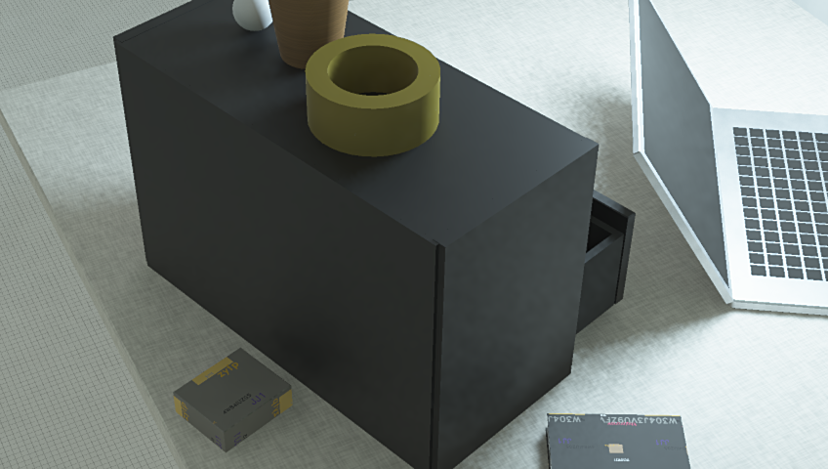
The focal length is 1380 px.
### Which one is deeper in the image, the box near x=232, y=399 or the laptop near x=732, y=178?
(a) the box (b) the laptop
b

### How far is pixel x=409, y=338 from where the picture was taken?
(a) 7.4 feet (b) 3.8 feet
b

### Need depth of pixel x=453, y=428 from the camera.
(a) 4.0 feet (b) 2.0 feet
a

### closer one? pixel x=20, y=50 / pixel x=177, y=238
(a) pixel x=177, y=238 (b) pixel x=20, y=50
a

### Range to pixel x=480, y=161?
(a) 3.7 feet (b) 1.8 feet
a

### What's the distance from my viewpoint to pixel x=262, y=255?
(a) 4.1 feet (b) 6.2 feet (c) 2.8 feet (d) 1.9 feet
a

